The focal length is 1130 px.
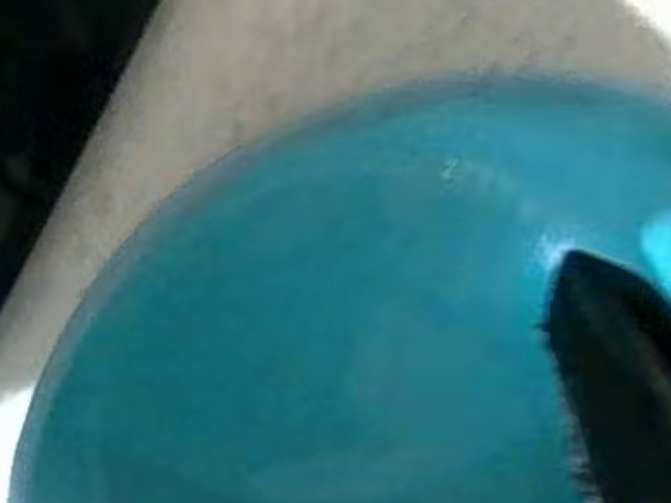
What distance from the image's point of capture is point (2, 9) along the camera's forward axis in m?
0.155

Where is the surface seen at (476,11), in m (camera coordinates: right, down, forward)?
(0.020, -0.036, 0.177)

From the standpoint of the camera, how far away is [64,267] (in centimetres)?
16.6

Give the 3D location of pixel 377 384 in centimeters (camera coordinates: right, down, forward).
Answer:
(0.5, 1.9, 16.6)

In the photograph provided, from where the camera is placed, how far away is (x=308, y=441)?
167 millimetres

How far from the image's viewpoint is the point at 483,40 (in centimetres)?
17.8

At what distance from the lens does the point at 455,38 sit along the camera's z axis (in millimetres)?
177

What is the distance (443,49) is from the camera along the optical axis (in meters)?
0.177

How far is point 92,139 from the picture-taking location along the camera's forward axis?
0.163m

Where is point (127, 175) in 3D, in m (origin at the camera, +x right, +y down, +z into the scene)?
(-0.031, -0.011, 0.166)

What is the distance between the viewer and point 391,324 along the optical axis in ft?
0.533

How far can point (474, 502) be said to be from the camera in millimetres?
172
